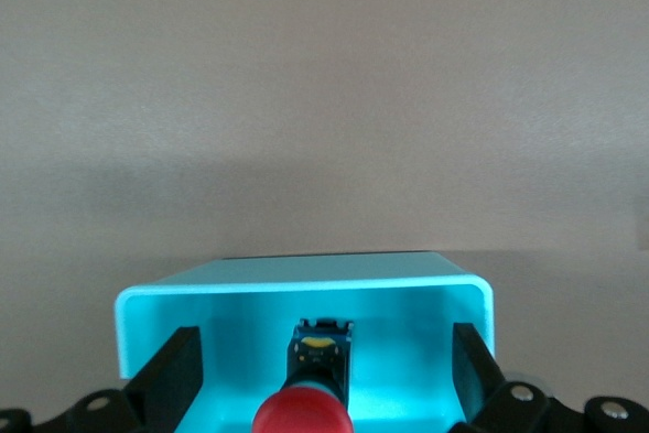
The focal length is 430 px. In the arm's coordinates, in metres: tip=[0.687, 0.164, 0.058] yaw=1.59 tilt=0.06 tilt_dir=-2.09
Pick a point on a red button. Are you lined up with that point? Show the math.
Red button: pixel (305, 417)
Going straight down, the gripper lands at: (343, 280)
Offset right in the picture ≈ -0.008 m
Offset up in the picture ≈ -0.026 m
Picture right, in the arm's axes = (cos(yaw), sin(yaw)) = (cos(1.59), sin(1.59)) = (-0.019, 1.000)
Picture up, in the arm's axes = (-sin(yaw), cos(yaw)) = (-1.000, -0.019)
Move = offset right × picture right + offset up × picture up = -0.008 × (-0.019, 1.000) + (-0.026) × (-1.000, -0.019) = (0.026, -0.008) m
Target = tip + move = (0.687, 0.164) + (0.026, -0.008) = (0.713, 0.156) m
Length of the move = √(0.026² + (-0.008)²) = 0.027 m
Lined up (within 0.02 m)? 0.027 ≥ 0.02, so no
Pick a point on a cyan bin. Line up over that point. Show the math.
Cyan bin: pixel (303, 284)
Going straight down, the gripper lands at: (343, 280)
Offset right in the picture ≈ -0.010 m
Offset up in the picture ≈ 0.019 m
Picture right, in the arm's axes = (cos(yaw), sin(yaw)) = (cos(1.59), sin(1.59)) = (-0.019, 1.000)
Picture up, in the arm's axes = (-sin(yaw), cos(yaw)) = (-1.000, -0.019)
Move = offset right × picture right + offset up × picture up = -0.010 × (-0.019, 1.000) + 0.019 × (-1.000, -0.019) = (-0.019, -0.010) m
Target = tip + move = (0.687, 0.164) + (-0.019, -0.010) = (0.668, 0.154) m
Length of the move = √((-0.019)² + (-0.010)²) = 0.021 m
Already lined up (within 0.02 m)? 0.021 ≥ 0.02, so no
